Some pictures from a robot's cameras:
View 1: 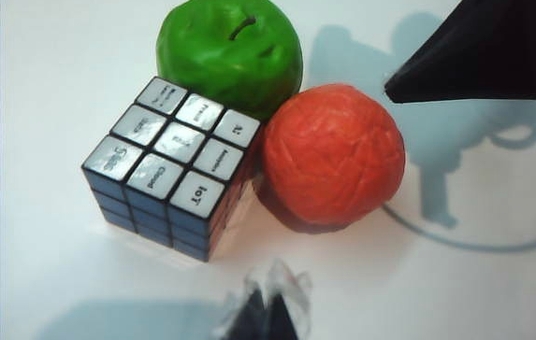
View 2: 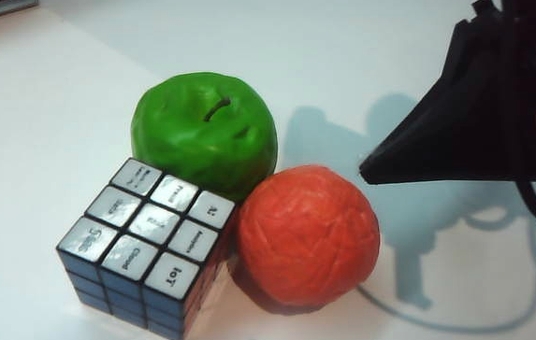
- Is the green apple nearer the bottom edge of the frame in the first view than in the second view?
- no
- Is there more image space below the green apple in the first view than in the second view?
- yes
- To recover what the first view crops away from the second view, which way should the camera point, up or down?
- up
